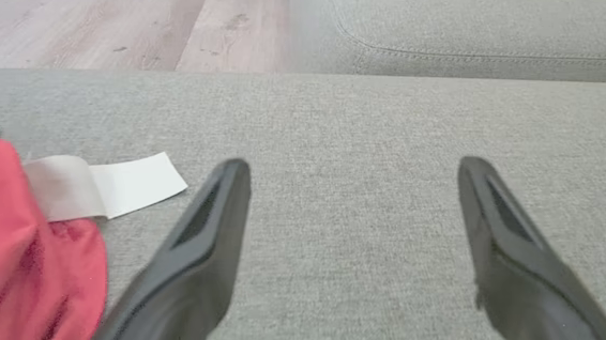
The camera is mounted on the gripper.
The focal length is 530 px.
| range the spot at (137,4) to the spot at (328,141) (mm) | 1497 |
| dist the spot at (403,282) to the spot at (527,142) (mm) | 132 |
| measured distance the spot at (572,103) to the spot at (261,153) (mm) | 209 |
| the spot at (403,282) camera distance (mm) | 191 |
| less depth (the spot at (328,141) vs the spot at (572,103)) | spot at (328,141) |
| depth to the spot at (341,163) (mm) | 255 |
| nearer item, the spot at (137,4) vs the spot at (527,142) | spot at (527,142) |
